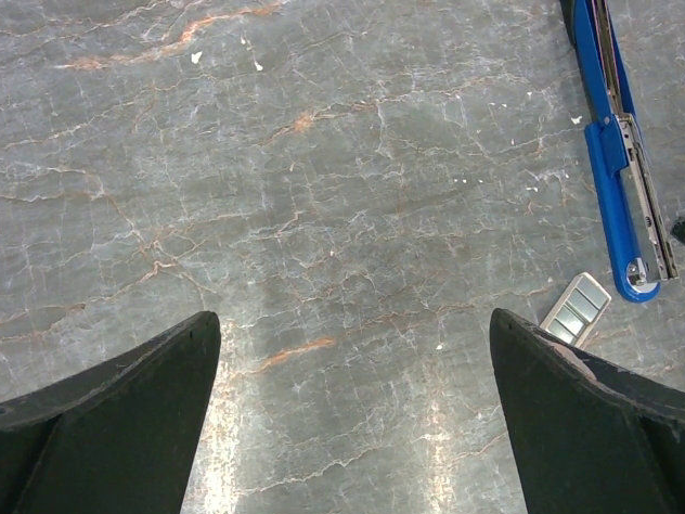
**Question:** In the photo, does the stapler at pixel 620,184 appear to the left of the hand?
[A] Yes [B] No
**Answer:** B

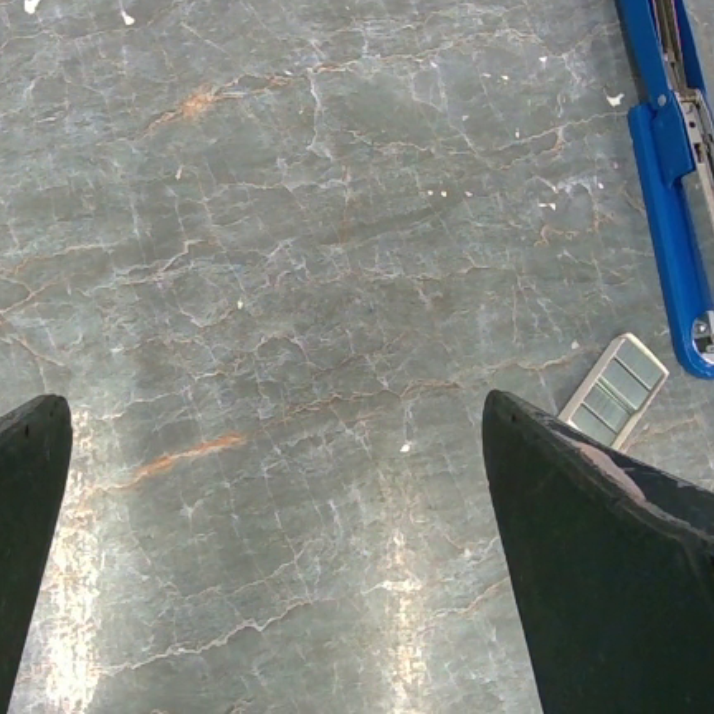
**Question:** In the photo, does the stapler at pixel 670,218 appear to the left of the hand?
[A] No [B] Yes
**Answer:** A

